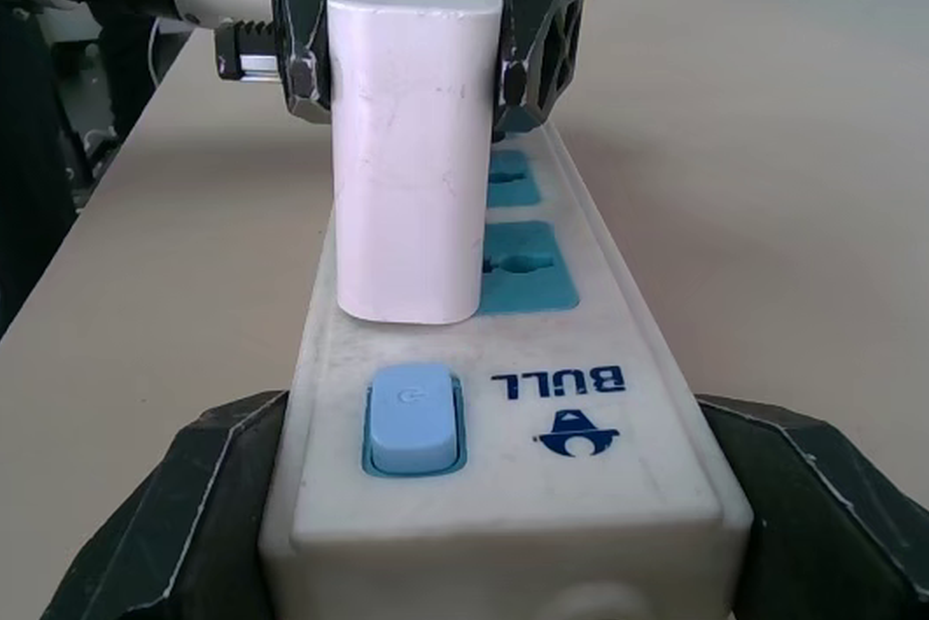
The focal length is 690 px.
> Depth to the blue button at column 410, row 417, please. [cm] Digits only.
8.4
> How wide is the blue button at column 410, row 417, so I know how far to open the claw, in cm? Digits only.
1.2
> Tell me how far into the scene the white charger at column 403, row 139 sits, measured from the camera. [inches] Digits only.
3.7
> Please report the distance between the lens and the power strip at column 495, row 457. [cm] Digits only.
8.2
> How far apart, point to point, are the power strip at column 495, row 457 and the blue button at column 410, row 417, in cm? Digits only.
1.1
